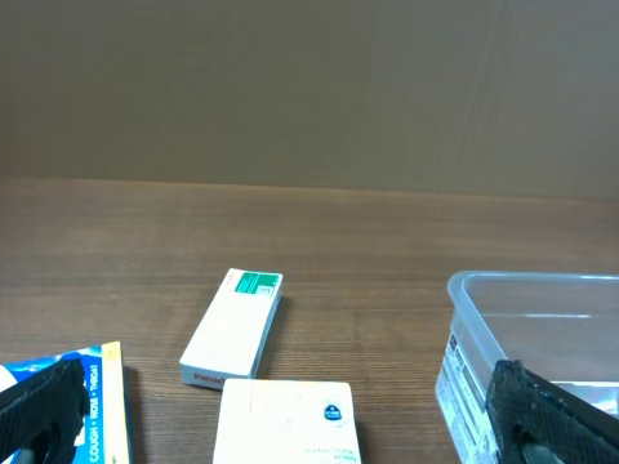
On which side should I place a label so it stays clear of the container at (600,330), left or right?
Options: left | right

left

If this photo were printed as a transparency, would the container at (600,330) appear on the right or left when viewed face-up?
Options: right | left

right

